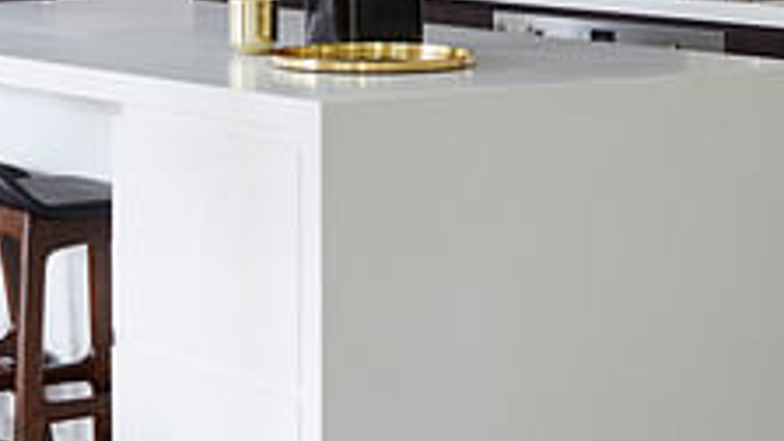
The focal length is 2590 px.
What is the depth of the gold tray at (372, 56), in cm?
416.4
